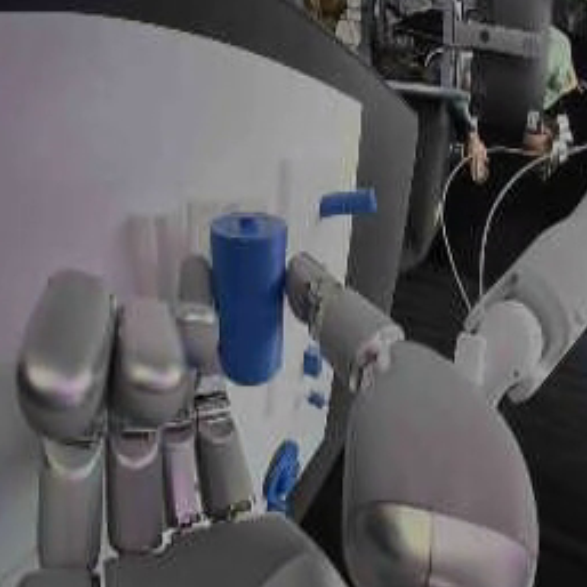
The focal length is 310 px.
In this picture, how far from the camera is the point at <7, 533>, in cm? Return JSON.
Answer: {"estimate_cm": 7.6}
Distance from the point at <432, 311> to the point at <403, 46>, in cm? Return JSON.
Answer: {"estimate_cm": 150.5}
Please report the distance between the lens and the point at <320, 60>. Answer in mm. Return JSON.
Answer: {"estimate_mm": 223}
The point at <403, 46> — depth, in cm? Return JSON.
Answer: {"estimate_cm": 111.6}
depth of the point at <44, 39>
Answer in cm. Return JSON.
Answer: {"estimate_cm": 6.9}
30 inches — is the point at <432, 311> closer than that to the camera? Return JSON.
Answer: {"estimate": false}
